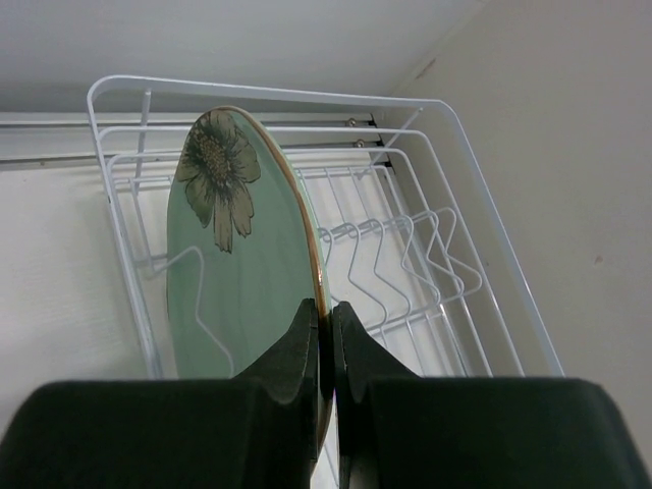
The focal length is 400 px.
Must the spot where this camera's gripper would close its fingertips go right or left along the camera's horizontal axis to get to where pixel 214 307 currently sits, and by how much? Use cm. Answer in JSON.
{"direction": "left", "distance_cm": 6.4}

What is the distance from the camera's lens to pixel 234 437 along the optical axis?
0.031 m

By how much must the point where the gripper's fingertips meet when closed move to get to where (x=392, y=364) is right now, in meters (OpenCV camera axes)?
(0.016, 0.003, -0.063)

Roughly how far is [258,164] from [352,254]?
0.784 ft

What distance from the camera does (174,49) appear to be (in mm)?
321

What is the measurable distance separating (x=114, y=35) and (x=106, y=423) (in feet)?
1.105

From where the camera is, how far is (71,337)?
26.4cm

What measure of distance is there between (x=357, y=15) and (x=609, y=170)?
0.267 metres

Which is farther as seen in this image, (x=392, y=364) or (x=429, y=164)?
(x=429, y=164)

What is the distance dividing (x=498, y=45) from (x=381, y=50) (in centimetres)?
11.9

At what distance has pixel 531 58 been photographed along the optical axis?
1.260 ft

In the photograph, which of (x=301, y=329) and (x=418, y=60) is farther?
(x=418, y=60)

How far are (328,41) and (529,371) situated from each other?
41.4 cm

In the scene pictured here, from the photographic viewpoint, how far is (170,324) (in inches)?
10.68

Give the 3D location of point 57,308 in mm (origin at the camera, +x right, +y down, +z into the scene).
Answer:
(-184, 39, 265)

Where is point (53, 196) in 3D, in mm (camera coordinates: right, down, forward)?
(-202, -38, 285)

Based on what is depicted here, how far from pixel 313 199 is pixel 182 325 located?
0.661ft

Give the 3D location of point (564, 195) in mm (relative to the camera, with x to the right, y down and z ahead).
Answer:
(226, -53, 388)

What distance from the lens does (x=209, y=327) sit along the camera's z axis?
0.752ft

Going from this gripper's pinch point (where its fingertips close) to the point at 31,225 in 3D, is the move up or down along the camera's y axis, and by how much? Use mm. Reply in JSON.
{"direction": "up", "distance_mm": 38}

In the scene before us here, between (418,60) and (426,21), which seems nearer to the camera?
(426,21)

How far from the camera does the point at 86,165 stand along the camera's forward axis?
0.999 feet

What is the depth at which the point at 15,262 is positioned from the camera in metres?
0.261

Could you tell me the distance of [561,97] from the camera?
372mm

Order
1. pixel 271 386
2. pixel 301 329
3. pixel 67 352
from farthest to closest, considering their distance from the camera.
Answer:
pixel 67 352 > pixel 301 329 > pixel 271 386

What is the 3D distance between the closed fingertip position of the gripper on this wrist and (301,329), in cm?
3.9

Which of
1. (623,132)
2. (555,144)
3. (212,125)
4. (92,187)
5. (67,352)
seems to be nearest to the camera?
(212,125)
